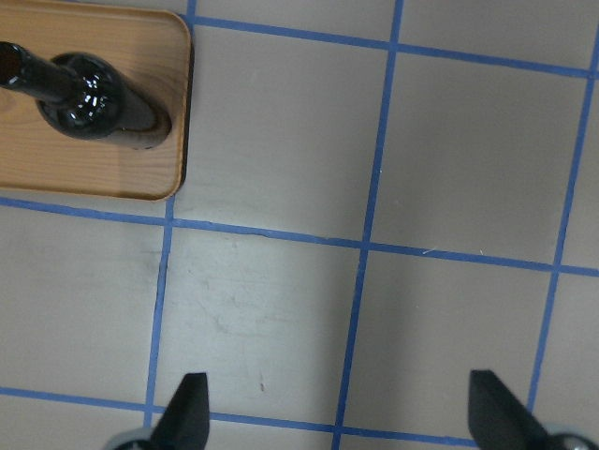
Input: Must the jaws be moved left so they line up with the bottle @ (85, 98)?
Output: Yep.
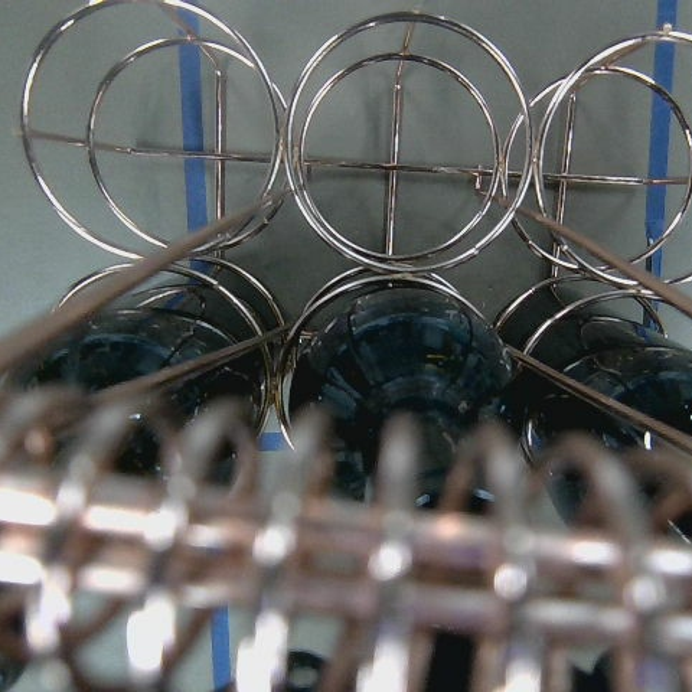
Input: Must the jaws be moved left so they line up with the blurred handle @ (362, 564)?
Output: Yep.
